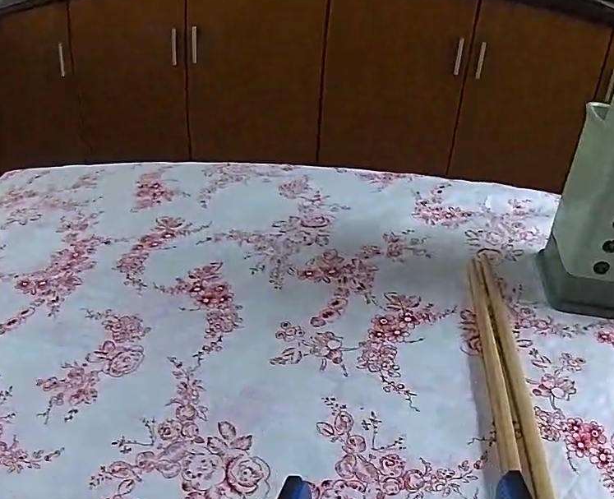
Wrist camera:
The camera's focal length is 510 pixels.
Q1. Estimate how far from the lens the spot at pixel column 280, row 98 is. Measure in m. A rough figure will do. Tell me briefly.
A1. 1.4 metres.

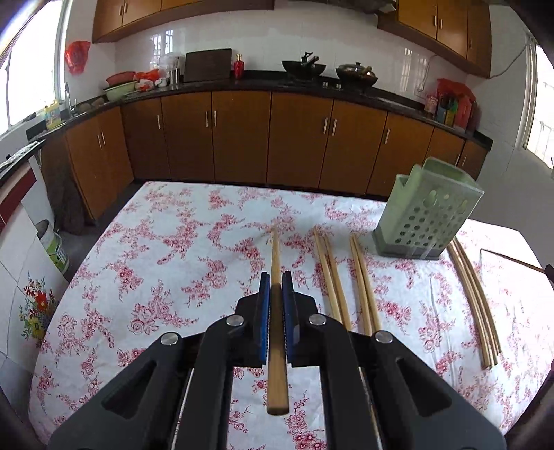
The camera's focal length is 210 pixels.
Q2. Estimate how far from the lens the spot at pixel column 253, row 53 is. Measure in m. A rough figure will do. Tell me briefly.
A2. 1.3 metres.

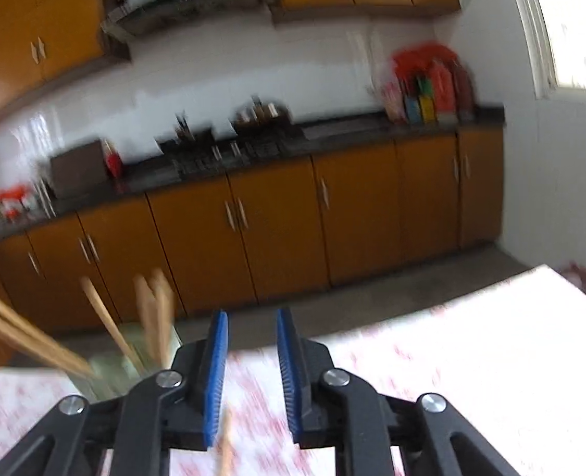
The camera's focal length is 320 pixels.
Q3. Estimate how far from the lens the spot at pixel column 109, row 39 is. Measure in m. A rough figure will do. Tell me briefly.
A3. 1.2 metres.

